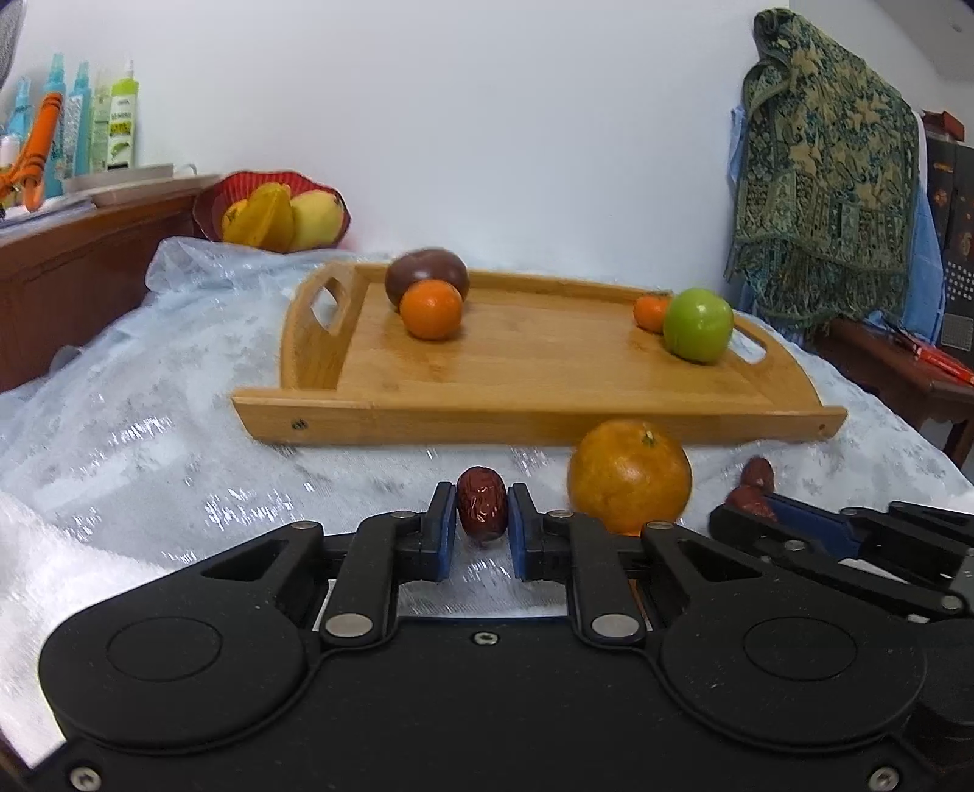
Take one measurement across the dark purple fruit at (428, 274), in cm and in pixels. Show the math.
Real size ~ 6.4 cm
Edge pixels: (384, 282), (466, 268)
Size in the image = sqrt((466 - 384)**2 + (282 - 268)**2) = 83 px
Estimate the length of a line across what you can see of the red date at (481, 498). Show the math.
Real size ~ 2.6 cm
Edge pixels: (479, 466), (485, 543)
Size in the image = sqrt((485 - 479)**2 + (543 - 466)**2) = 77 px
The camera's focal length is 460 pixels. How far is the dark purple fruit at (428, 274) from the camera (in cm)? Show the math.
Depth = focal length * real size / size in the image = 460 * 6.4 / 83 = 35.5 cm
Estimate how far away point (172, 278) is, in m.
0.375
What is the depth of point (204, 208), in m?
0.492
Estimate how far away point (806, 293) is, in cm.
70.2
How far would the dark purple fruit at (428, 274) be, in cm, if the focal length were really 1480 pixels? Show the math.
Depth = focal length * real size / size in the image = 1480 * 6.4 / 83 = 114.1 cm
